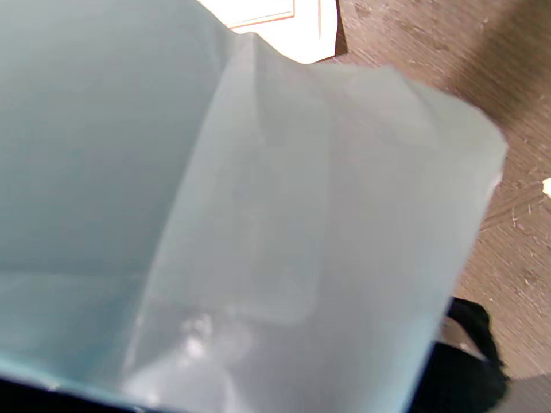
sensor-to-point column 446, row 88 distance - 147mm
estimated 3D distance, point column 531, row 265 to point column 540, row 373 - 69mm
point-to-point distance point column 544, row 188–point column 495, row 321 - 82mm
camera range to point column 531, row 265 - 157mm
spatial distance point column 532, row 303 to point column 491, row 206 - 54mm
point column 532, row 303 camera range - 164mm
